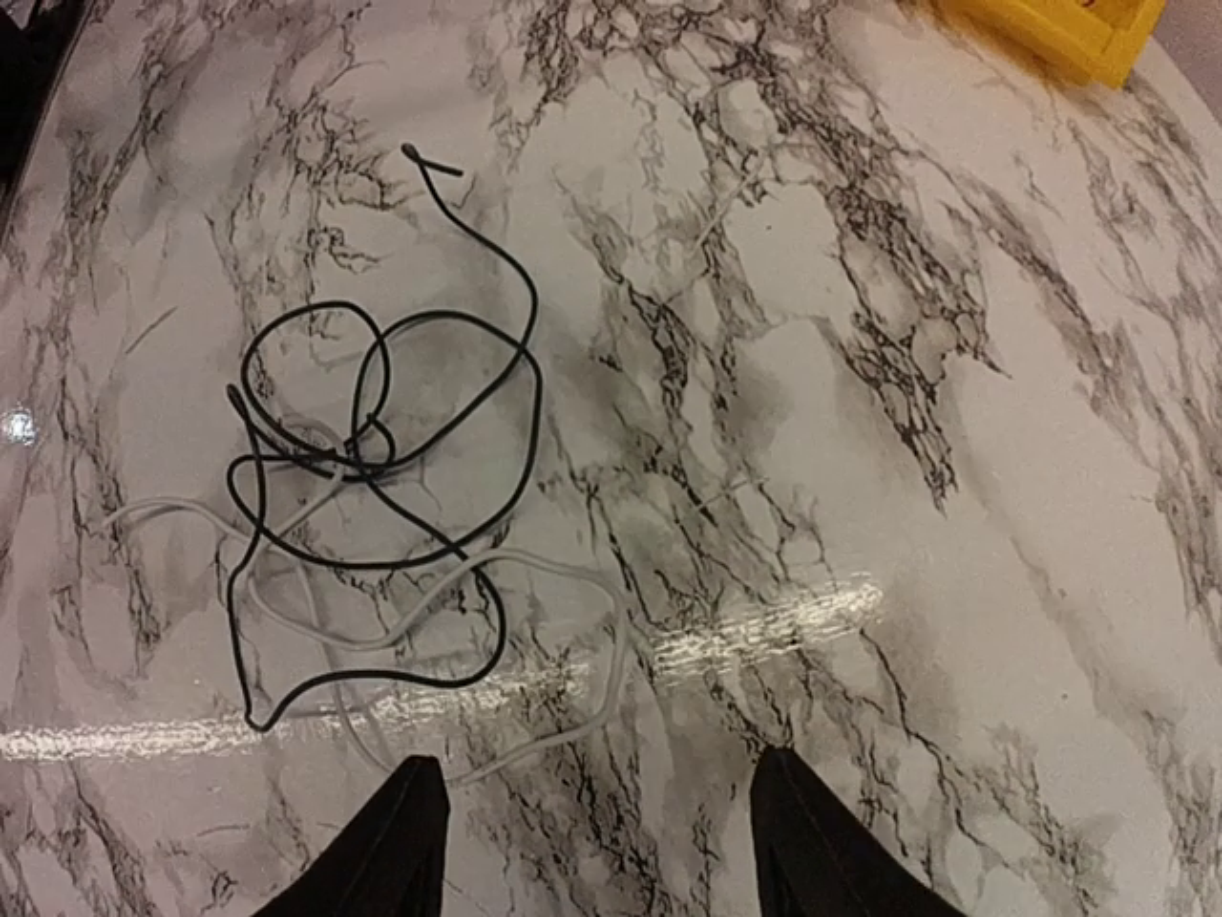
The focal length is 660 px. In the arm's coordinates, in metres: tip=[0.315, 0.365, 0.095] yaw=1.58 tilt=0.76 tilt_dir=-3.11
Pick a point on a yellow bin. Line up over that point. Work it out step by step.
Yellow bin: at (1093, 39)
Where the gripper would land: (607, 729)
Gap right in the picture: about 0.231 m
Gap up in the picture: about 0.260 m
Picture right, in the arm's axes = (cos(yaw), sin(yaw)) = (cos(1.58), sin(1.58)) = (-0.009, 1.000)
Picture up, in the arm's axes = (-sin(yaw), cos(yaw)) = (-1.000, -0.009)
Move = gap right * picture right + gap up * picture up = 0.231 * (-0.009, 1.000) + 0.260 * (-1.000, -0.009) = (-0.262, 0.229) m
New position = tip + move = (0.315, 0.365) + (-0.262, 0.229) = (0.053, 0.594) m
Length of the move = sqrt((-0.262)^2 + 0.229^2) = 0.348 m
Lined up to begin with (within 0.02 m)? 0.348 >= 0.02, so no
